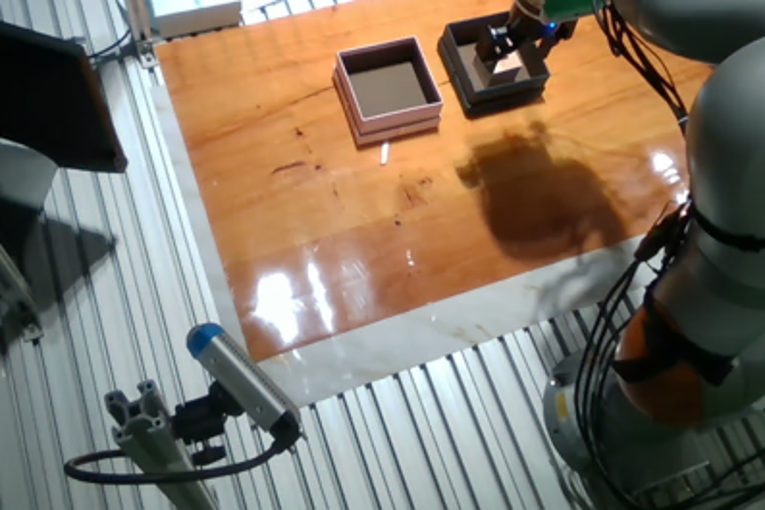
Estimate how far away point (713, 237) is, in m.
0.840
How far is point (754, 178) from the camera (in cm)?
72.5
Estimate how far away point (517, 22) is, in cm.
121.9
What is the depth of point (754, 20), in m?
0.811
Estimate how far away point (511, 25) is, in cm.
123.6
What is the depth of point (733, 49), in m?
0.838
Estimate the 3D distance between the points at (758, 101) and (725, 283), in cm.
23.3
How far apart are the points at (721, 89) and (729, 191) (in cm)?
8.9
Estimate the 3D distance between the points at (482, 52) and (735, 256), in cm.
54.4
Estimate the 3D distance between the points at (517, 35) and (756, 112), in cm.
57.4
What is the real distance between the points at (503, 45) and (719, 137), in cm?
57.6
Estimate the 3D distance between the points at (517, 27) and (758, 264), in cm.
52.2
